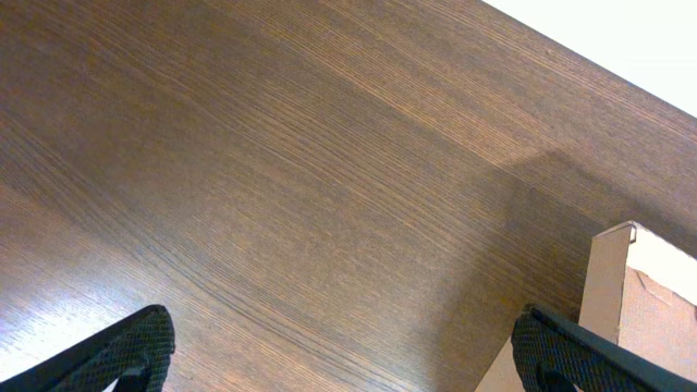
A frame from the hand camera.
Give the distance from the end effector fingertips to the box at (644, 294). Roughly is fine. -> I estimate 14 inches.
